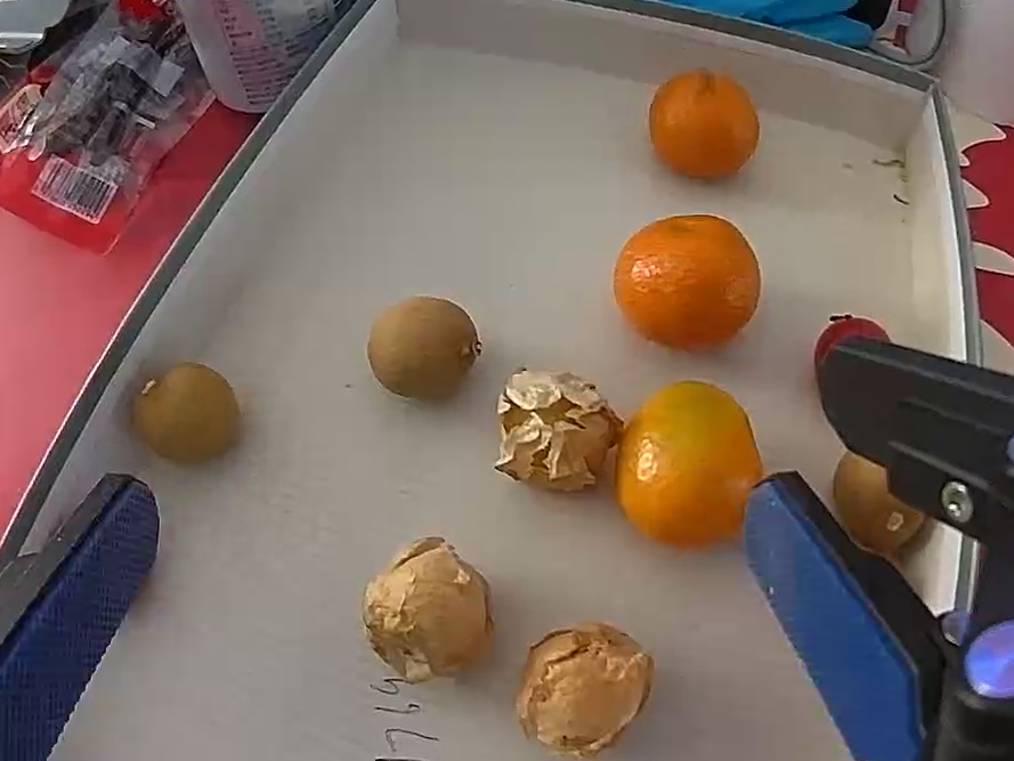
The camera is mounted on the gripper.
[request] Looking at a transparency of this image from its reverse side, is the paper roll to the right or left?
[reply] left
[request] Suppose the paper roll stays put and the kiwi-like brown fruit seen at [424, 343] gets nudged away from it. Seen from the camera, does the kiwi-like brown fruit seen at [424, 343] slide right or left?
[reply] left
